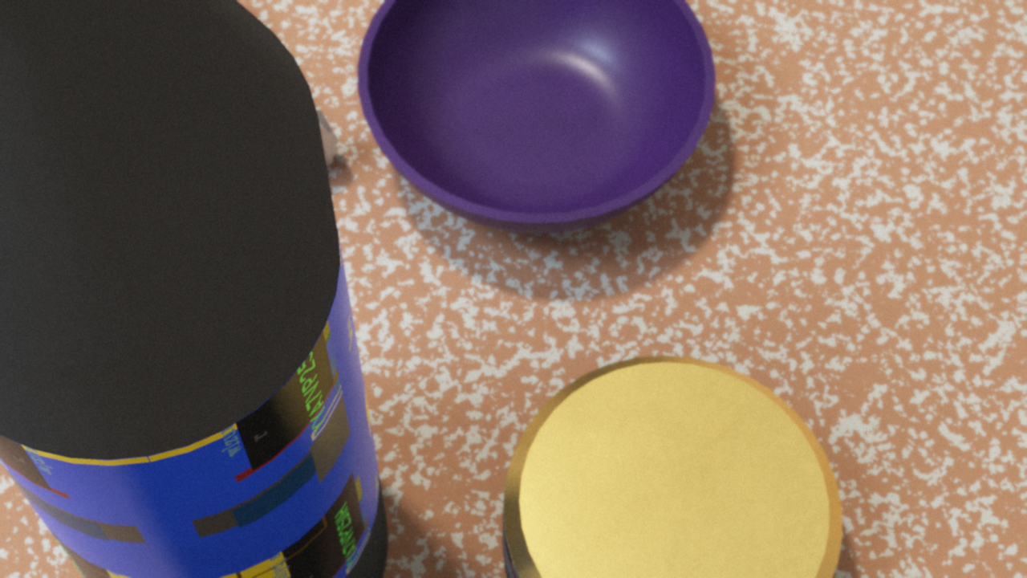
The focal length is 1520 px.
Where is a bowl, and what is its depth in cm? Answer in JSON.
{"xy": [536, 103], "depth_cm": 47.5}
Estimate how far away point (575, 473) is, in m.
0.38
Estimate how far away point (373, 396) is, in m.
0.43
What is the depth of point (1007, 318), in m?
0.44
